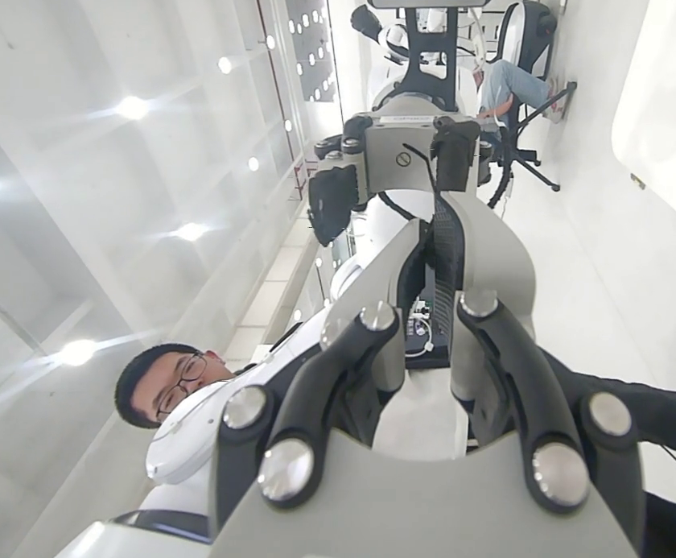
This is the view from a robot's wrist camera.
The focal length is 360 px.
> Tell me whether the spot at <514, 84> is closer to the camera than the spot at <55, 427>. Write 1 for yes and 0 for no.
1
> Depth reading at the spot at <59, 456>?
4.53 m.
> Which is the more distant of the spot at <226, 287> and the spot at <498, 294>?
The spot at <226, 287>.
